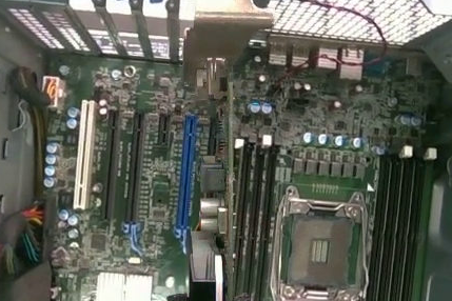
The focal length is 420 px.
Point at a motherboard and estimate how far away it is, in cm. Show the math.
Pixel: (320, 147)
Edge pixels: (46, 194), (426, 211)
Size in pixels = sqrt((426 - 46)^2 + (211 - 194)^2) = 380 px
Actual size ≈ 31.4 cm
Distance = focal length * actual size / size in pixels = 420 * 31.4 / 380 = 34.7 cm
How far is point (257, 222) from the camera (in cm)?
34.1
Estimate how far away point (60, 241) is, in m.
0.34
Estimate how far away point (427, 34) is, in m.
0.28
